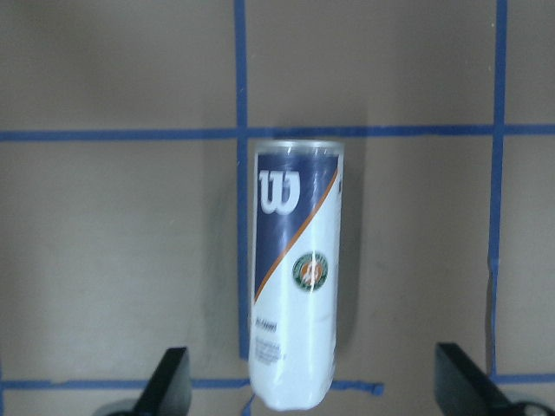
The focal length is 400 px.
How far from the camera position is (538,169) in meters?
0.373

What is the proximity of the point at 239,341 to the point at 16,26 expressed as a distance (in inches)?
14.07

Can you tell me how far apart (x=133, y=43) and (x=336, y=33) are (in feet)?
0.604

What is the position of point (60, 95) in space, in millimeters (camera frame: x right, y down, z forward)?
(-201, -105, 369)

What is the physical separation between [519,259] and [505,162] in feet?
0.307

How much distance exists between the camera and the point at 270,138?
37.2 centimetres

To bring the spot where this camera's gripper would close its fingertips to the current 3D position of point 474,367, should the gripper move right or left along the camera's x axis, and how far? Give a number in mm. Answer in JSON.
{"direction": "right", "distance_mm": 49}

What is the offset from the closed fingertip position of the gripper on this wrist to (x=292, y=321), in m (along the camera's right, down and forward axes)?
(-0.001, 0.030, 0.155)

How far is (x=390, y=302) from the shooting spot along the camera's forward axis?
1.267ft

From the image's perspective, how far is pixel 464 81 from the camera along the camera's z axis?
1.201 ft

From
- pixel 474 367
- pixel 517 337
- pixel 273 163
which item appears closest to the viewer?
pixel 474 367

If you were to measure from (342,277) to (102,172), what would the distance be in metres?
0.247

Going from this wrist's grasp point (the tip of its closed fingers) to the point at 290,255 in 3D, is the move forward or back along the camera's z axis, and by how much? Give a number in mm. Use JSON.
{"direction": "forward", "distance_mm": 150}

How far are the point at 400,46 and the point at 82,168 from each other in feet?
1.025

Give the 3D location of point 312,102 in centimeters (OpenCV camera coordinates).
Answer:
(3.1, -9.8, 36.9)

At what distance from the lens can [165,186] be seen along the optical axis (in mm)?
377

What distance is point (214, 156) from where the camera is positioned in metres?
0.374

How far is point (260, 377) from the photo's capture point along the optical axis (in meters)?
0.330

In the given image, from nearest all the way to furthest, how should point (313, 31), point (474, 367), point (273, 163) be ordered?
point (474, 367)
point (273, 163)
point (313, 31)

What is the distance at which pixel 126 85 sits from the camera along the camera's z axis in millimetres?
368

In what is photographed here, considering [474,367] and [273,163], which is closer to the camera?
[474,367]

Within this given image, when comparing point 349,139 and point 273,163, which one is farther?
point 349,139

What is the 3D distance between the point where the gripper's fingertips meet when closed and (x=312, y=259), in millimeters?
153

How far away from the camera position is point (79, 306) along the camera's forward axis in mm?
388

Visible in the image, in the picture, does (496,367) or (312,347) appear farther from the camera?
(496,367)

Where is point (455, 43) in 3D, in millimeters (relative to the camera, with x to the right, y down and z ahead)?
(160, -150, 363)

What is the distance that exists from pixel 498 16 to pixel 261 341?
0.352m
